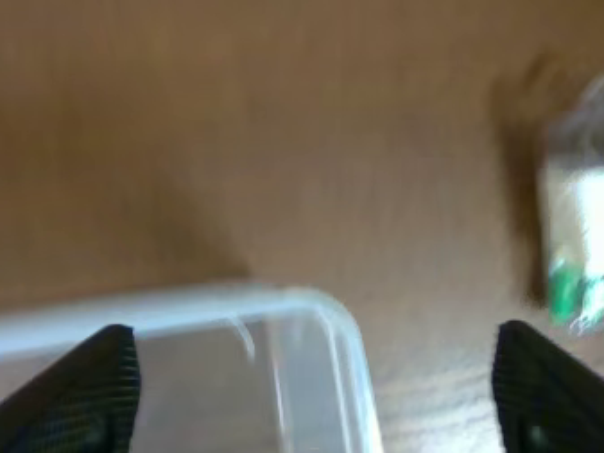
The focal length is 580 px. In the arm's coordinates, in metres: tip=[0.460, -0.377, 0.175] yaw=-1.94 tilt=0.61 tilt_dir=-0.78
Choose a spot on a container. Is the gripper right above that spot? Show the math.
Container: pixel (257, 400)
Spot straight below the gripper: (211, 253)
Offset right in the picture ≈ 0.024 m
Offset up in the picture ≈ -0.069 m
Picture right, in the arm's axes = (cos(yaw), sin(yaw)) = (cos(-1.94), sin(-1.94)) = (-0.361, -0.933)
Picture up, in the arm's axes = (-sin(yaw), cos(yaw)) = (0.933, -0.361)
Move = offset right · picture right + offset up · picture up = 0.024 · (-0.361, -0.933) + (-0.069) · (0.933, -0.361) = (-0.073, 0.003) m
Target = tip + move = (0.460, -0.377) + (-0.073, 0.003) = (0.387, -0.374) m
Length of the move = √((-0.073)² + 0.003²) = 0.073 m
Lined up (within 0.02 m)? 0.073 ≥ 0.02, so no
